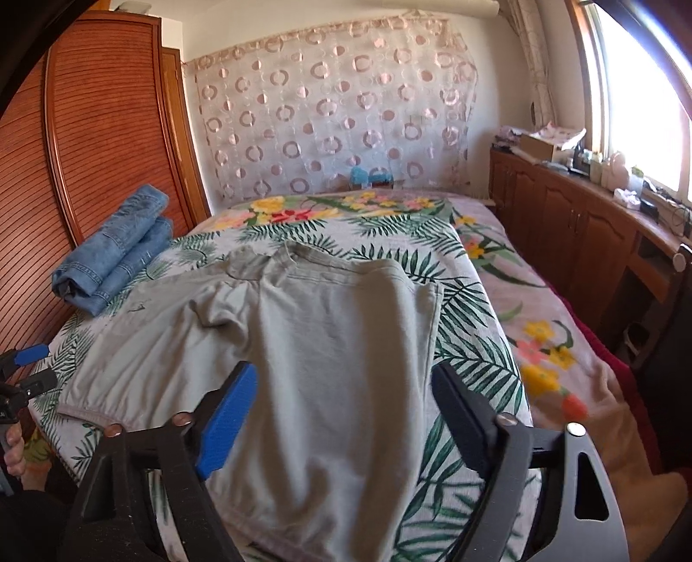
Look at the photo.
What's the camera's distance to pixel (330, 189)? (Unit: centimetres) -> I'd estimate 192.2 centimetres.
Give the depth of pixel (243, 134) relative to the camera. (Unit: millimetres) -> 1734 millimetres.
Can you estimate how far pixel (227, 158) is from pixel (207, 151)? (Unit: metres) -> ~0.212 metres
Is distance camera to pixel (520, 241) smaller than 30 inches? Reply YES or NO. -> NO
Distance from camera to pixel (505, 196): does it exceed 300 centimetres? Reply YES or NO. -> NO
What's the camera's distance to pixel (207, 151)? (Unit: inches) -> I'd say 72.1 inches.
